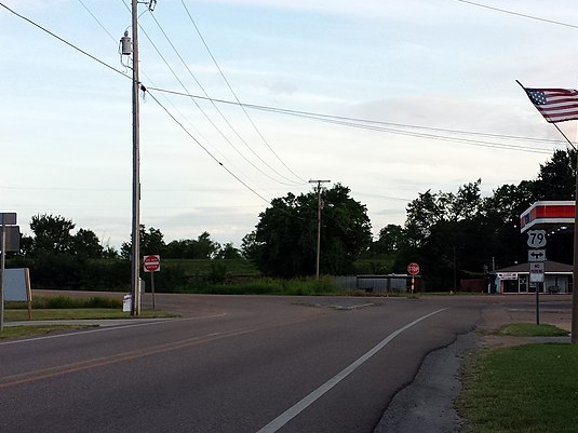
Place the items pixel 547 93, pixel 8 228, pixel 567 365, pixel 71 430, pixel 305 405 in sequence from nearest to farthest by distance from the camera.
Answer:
pixel 71 430 < pixel 305 405 < pixel 567 365 < pixel 547 93 < pixel 8 228

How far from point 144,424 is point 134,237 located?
88.5 feet

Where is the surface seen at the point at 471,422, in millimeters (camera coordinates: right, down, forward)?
(2121, 2397, 10293)

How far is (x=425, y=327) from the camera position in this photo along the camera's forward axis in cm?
2929

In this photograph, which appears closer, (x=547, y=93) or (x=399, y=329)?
(x=547, y=93)

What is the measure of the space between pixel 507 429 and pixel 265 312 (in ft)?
99.0

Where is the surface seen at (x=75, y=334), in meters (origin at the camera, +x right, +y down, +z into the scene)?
(-5.58, 3.07, 23.24)

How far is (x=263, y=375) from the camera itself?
14444 mm

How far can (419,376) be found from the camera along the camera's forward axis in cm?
1537

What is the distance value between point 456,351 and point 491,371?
5293mm

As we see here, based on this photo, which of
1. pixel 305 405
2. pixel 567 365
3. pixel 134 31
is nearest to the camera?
pixel 305 405

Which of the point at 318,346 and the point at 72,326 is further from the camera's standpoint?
the point at 72,326

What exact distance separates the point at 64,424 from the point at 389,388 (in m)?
5.59

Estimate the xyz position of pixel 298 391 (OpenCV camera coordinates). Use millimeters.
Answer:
(139, 2493, 12649)

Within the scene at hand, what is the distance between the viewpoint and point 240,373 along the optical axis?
48.0 feet

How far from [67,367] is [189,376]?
7.47 feet

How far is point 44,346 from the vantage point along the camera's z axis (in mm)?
19268

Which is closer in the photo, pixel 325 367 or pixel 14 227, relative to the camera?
pixel 325 367

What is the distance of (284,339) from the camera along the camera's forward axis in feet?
73.0

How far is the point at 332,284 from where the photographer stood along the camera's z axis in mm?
74703

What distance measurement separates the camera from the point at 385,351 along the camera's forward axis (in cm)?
1972

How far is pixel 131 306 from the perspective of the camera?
36.1 meters

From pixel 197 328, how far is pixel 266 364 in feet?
33.7
